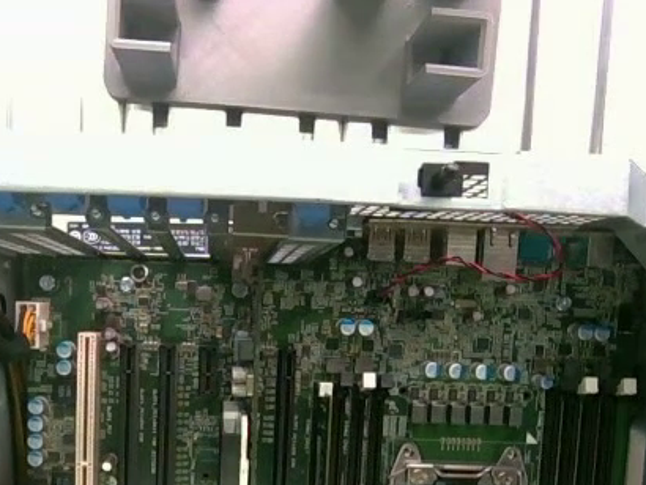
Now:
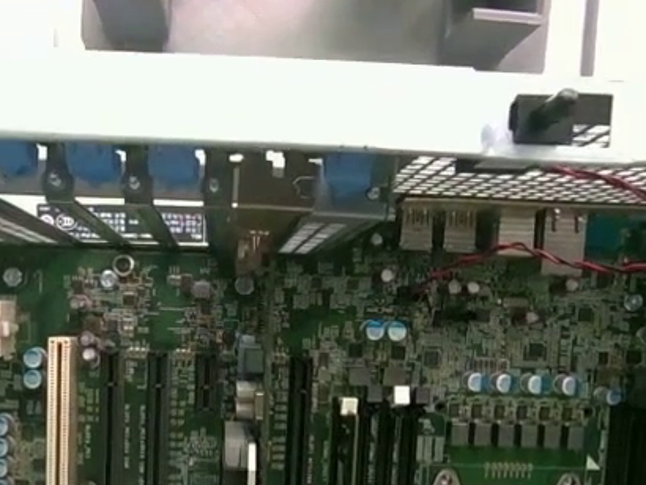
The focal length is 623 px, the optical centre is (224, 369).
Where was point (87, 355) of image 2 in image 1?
[109, 347]
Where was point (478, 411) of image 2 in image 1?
[434, 394]
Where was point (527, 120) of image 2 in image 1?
[429, 180]
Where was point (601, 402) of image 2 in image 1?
[537, 387]
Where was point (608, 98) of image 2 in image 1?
[486, 165]
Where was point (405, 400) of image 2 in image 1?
[372, 385]
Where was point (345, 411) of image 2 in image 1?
[323, 394]
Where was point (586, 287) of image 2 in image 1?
[525, 291]
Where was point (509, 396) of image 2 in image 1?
[461, 381]
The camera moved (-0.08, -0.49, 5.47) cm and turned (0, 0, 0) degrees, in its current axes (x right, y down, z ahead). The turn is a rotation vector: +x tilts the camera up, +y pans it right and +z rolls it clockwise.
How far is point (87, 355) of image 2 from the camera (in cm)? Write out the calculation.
Match in image 1: (109, 347)
Lens distortion: small
Corrected for the turn = (109, 347) rotated by (0, 0, 0) degrees = (109, 347)
Parallax in x = 109 - 87 = 22 px
Pixels from centre = 109 - 224 = -115 px
Depth = (focal length * move right - pixels from centre * move ahead) / parallax = (623 * (-0.08) - (-115) * 5.47) / 22 = (-49.84 - (-629.05)) / 22 = 579.21 / 22 = 26.3 cm
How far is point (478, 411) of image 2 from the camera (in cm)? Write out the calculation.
Match in image 1: (434, 394)
Lens distortion: small
Corrected for the turn = (434, 394) rotated by (0, 0, 0) degrees = (434, 394)
Parallax in x = 434 - 478 = -44 px
Pixels from centre = 434 - 224 = 210 px
Depth = (focal length * move right - pixels from centre * move ahead) / parallax = (623 * (-0.08) - 210 * 5.47) / (-44) = (-49.84 - 1148.7) / (-44) = -1198.54 / (-44) = 27.2 cm
